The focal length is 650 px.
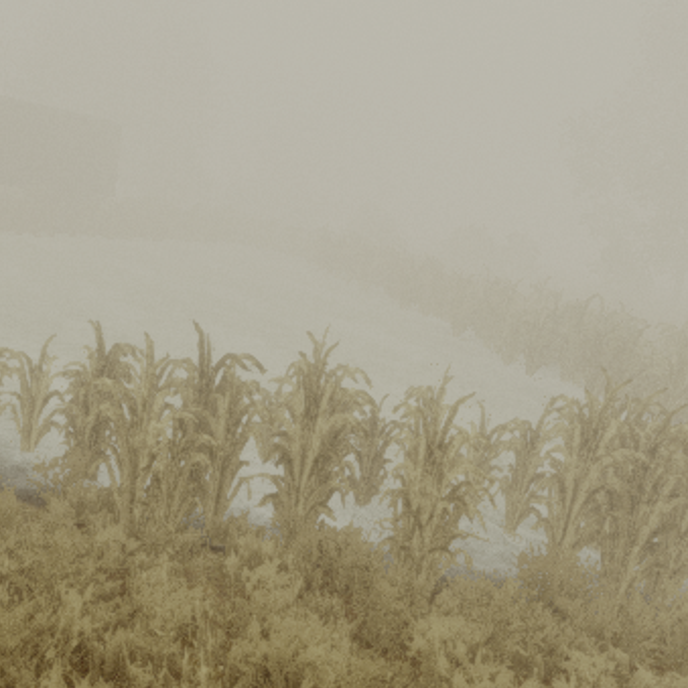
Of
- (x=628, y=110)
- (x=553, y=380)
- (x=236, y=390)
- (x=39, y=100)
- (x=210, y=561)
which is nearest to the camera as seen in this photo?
(x=210, y=561)

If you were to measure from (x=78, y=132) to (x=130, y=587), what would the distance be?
103 feet

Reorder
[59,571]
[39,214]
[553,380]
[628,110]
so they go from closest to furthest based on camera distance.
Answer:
[59,571] → [553,380] → [39,214] → [628,110]

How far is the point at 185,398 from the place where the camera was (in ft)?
20.4

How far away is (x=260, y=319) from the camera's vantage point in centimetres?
1901

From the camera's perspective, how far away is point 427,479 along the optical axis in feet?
18.7

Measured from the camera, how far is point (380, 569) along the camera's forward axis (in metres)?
5.56

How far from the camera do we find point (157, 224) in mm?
32828

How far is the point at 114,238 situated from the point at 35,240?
16.2 ft

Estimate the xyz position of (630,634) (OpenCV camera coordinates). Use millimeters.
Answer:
(2269, 2374, 5627)

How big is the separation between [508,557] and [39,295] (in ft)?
49.6

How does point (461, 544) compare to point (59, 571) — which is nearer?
point (59, 571)

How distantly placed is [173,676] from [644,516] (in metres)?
4.55

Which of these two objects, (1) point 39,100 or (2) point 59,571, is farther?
(1) point 39,100

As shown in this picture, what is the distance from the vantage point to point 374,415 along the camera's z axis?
7438mm

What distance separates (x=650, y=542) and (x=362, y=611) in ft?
9.66

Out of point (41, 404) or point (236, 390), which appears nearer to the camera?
point (236, 390)

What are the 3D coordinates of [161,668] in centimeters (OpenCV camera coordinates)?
(-126, 222, 421)

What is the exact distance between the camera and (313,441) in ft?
19.6
